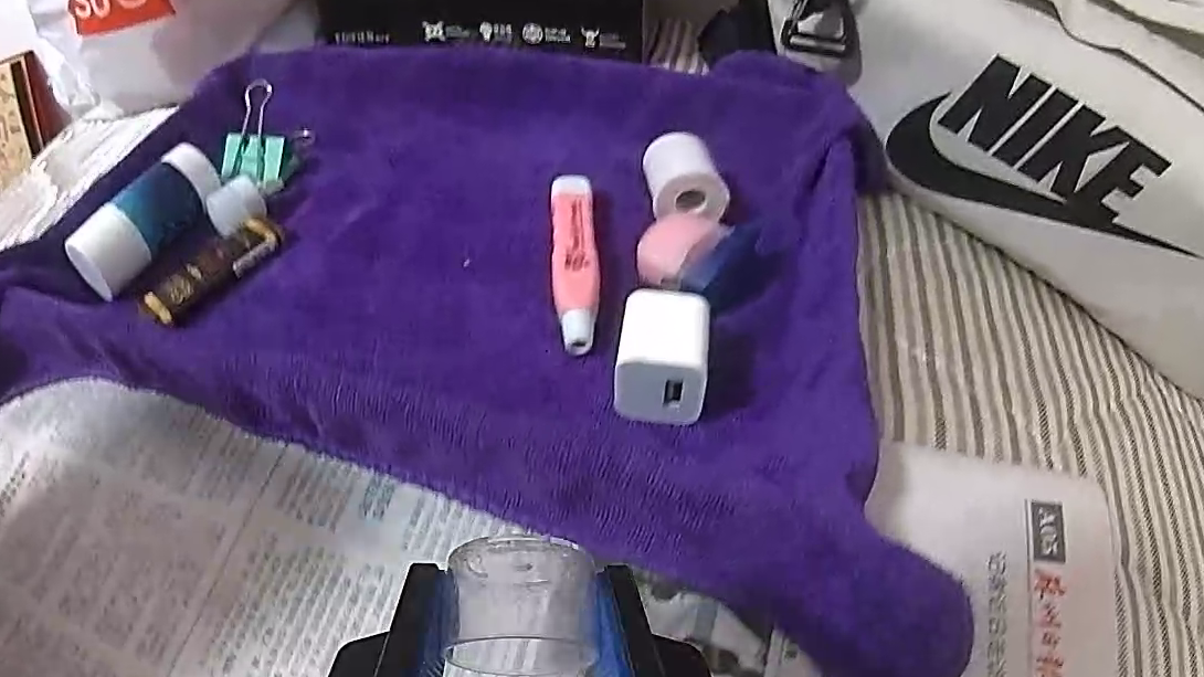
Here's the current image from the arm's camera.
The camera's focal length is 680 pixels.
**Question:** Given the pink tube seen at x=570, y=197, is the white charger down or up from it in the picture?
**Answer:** Down

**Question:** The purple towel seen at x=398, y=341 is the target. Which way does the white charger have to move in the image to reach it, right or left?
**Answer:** Left

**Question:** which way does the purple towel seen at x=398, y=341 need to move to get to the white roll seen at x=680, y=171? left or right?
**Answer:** Right

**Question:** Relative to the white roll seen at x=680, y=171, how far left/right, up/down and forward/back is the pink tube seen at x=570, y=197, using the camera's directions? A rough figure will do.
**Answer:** Left: 40 millimetres; down: 5 millimetres; forward: 20 millimetres

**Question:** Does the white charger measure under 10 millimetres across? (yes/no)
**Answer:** No

